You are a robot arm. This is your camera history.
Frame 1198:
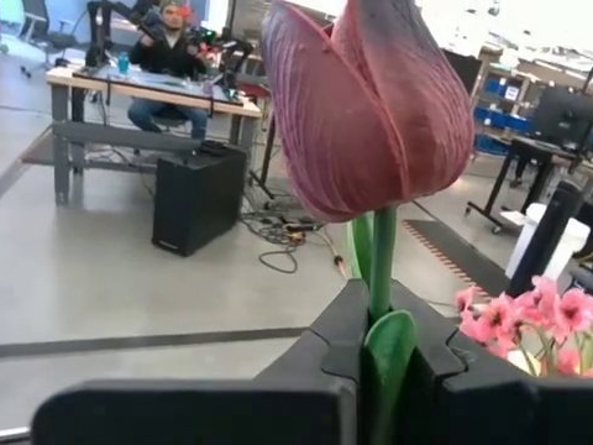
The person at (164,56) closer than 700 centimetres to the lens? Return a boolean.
true
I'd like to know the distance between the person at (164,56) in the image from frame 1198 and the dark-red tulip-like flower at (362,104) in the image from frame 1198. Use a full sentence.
The person at (164,56) in the image from frame 1198 and the dark-red tulip-like flower at (362,104) in the image from frame 1198 sit about 346 centimetres from each other.
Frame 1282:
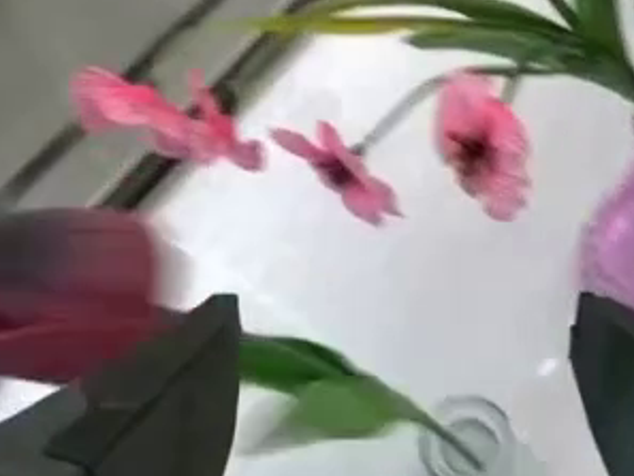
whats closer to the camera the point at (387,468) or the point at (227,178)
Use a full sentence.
Checking the point at (387,468) against the point at (227,178), the one with less depth is the point at (387,468).
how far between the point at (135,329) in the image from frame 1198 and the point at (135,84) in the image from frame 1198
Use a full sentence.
The straight-line distance between the point at (135,329) in the image from frame 1198 and the point at (135,84) in the image from frame 1198 is 160 centimetres.
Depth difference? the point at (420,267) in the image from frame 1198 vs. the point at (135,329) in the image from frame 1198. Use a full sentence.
The depth of the point at (420,267) in the image from frame 1198 exceeds that of the point at (135,329) in the image from frame 1198 by 147 centimetres.
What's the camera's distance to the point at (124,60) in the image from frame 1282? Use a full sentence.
From the lens, the point at (124,60) in the image from frame 1282 is about 199 centimetres away.
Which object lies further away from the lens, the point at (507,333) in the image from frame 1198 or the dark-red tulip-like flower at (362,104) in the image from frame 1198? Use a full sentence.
Checking the point at (507,333) in the image from frame 1198 against the dark-red tulip-like flower at (362,104) in the image from frame 1198, the farther from the camera turns out to be the point at (507,333) in the image from frame 1198.
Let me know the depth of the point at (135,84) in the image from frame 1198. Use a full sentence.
The camera is separated from the point at (135,84) in the image from frame 1198 by 268 centimetres.
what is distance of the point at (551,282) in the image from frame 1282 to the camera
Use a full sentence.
The estimated depth of the point at (551,282) in the image from frame 1282 from the camera is 43 centimetres.
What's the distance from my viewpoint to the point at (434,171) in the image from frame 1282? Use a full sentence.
In camera coordinates, the point at (434,171) in the image from frame 1282 has a depth of 50 centimetres.
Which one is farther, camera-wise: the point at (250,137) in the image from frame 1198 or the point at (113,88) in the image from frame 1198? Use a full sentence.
From the camera's viewpoint, the farther of the point at (250,137) in the image from frame 1198 and the point at (113,88) in the image from frame 1198 is the point at (250,137) in the image from frame 1198.
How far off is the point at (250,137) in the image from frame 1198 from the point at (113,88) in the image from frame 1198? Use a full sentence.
The point at (113,88) in the image from frame 1198 and the point at (250,137) in the image from frame 1198 are 95 centimetres apart.
